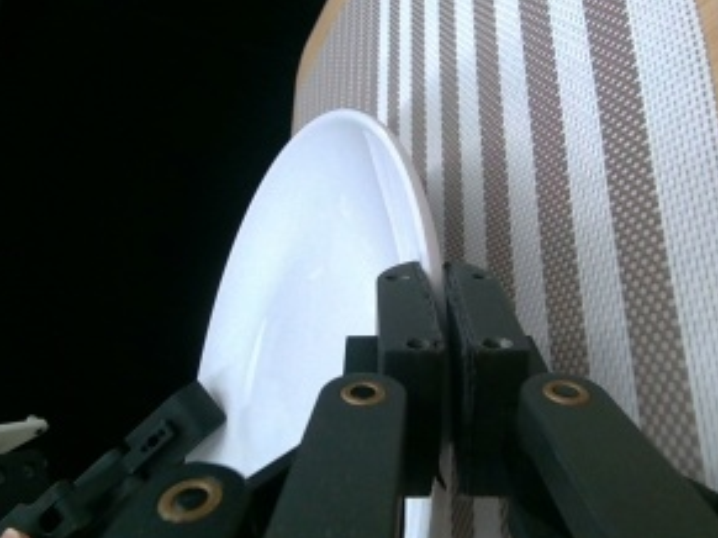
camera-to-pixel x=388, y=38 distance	256 mm.
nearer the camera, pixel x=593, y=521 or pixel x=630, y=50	Pixel x=593, y=521.
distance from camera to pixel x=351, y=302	194 mm.
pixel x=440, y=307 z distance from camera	95 mm.
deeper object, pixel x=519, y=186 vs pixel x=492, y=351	Pixel x=519, y=186.
